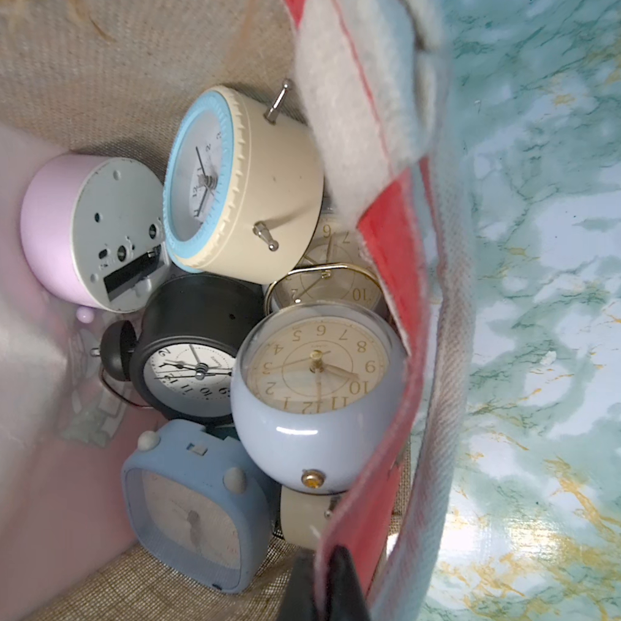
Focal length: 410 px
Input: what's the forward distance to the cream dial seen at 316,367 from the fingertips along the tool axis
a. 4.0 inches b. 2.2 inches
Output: a
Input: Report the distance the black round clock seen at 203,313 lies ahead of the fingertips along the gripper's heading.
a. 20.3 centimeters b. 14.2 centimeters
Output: b
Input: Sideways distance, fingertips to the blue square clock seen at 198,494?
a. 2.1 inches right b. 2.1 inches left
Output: b
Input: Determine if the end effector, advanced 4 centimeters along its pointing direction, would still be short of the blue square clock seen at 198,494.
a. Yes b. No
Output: a
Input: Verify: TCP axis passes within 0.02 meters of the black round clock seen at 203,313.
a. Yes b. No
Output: b
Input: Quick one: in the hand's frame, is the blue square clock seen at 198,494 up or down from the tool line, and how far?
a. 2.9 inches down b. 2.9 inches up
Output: a
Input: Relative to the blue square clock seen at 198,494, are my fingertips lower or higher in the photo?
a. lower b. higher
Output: a
